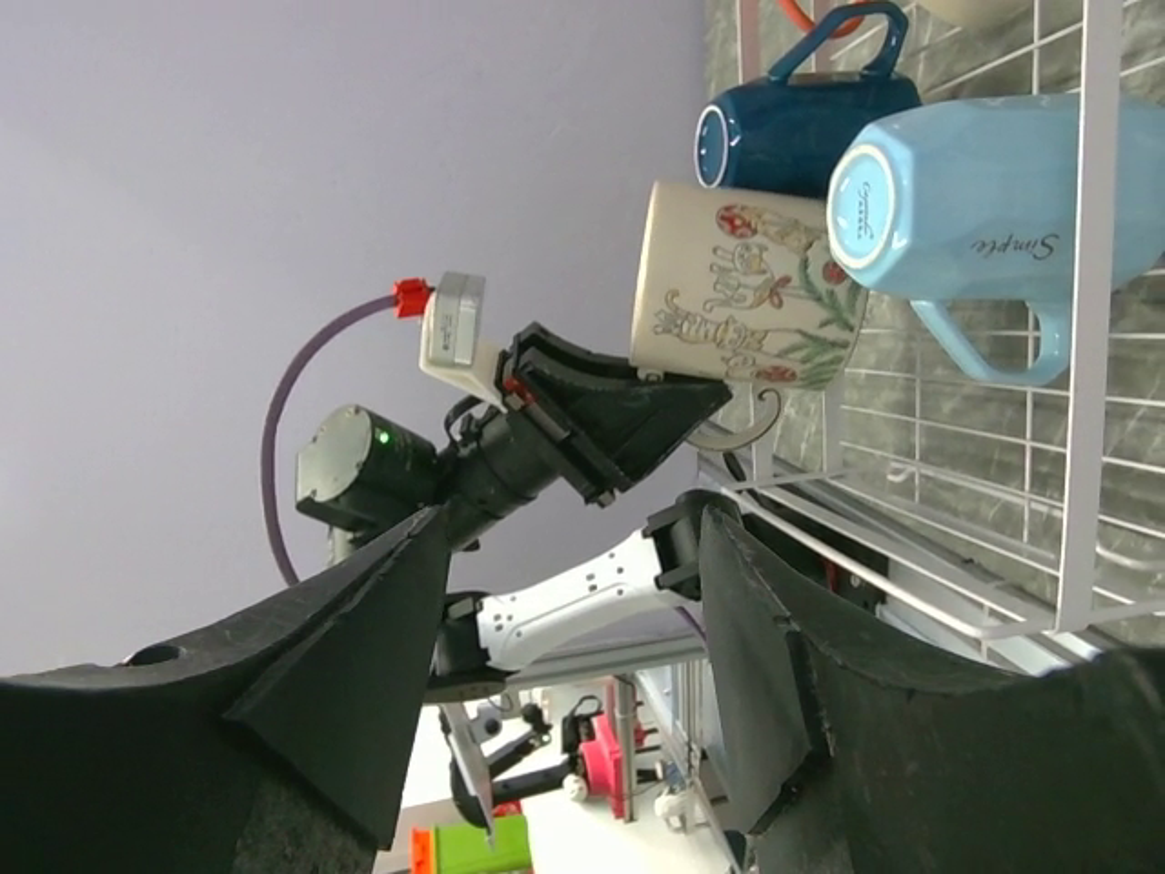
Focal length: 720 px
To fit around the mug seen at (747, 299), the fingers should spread 11.5 cm.
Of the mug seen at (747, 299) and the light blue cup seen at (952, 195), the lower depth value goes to the light blue cup.
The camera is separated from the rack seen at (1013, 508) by 42.1 cm.
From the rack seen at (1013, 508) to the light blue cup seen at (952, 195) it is 24.8 cm.
